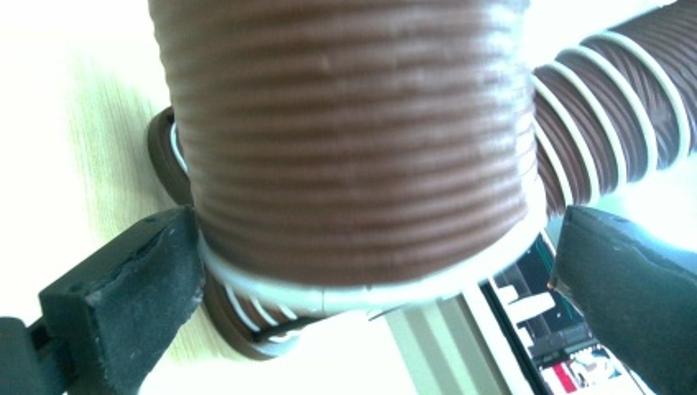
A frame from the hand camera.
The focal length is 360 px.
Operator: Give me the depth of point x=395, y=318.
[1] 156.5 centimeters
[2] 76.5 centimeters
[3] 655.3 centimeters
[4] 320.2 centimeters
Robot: [1] 156.5 centimeters
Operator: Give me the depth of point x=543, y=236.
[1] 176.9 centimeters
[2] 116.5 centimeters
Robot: [1] 176.9 centimeters
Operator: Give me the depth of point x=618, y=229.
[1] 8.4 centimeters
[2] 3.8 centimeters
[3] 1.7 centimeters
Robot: [1] 8.4 centimeters
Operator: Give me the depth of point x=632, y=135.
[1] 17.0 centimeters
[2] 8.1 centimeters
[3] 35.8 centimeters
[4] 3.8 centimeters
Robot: [1] 17.0 centimeters
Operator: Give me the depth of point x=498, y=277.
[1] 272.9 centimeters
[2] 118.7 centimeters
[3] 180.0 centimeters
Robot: [3] 180.0 centimeters
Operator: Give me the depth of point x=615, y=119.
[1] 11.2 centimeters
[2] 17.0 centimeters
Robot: [2] 17.0 centimeters
